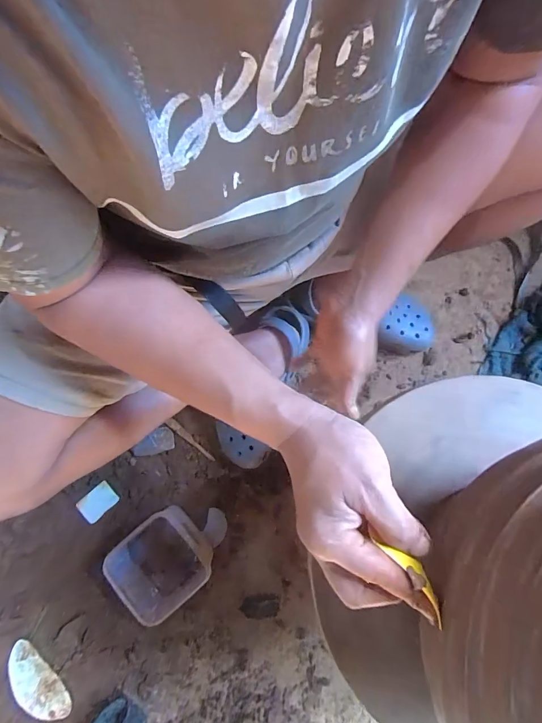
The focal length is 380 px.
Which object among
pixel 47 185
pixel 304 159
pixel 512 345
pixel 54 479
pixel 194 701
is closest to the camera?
pixel 47 185

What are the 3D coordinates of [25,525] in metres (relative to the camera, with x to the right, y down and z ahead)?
(-0.414, 0.276, 0.636)

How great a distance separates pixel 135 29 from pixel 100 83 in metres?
0.03

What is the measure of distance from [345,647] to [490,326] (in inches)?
24.03

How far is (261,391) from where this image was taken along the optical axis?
290 millimetres

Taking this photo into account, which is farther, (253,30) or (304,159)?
(304,159)

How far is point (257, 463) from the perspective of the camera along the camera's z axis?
2.111 feet

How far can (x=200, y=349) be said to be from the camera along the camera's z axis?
303 millimetres

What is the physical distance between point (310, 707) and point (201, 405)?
2.077ft

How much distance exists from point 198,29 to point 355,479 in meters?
0.25

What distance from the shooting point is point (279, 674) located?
0.62m

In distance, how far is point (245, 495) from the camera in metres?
0.69

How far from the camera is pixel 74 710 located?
2.000 ft

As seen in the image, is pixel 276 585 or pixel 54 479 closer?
pixel 54 479

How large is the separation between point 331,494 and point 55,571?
2.105 feet

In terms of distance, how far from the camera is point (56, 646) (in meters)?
0.63

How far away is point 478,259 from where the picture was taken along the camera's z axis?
2.486ft

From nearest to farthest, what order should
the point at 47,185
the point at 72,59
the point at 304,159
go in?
1. the point at 72,59
2. the point at 47,185
3. the point at 304,159

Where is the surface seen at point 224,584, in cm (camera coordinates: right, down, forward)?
(-8.0, 38.1, 64.2)

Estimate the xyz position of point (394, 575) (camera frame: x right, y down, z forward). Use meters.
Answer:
(0.080, 0.139, 0.244)

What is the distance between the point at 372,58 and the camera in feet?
0.65

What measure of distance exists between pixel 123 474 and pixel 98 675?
325 millimetres

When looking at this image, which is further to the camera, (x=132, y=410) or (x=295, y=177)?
(x=132, y=410)
